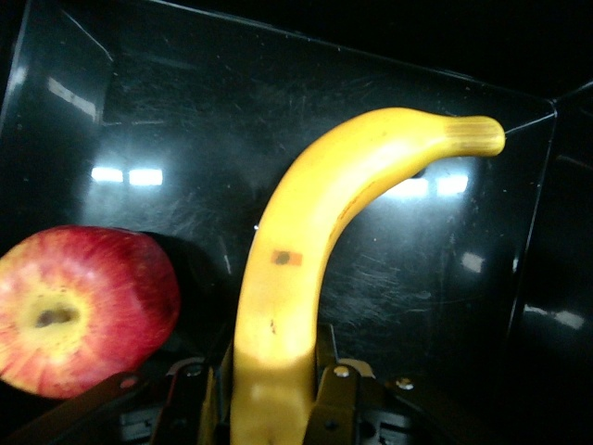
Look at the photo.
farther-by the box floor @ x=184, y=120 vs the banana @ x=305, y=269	6.3 centimeters
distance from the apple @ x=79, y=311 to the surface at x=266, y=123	12.6 centimeters
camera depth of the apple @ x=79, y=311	12.9 centimeters
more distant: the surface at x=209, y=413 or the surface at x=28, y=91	The surface at x=28, y=91
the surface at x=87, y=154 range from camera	19.3 centimeters
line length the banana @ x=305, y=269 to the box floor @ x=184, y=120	11.6 centimeters
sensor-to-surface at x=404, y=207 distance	19.9 centimeters
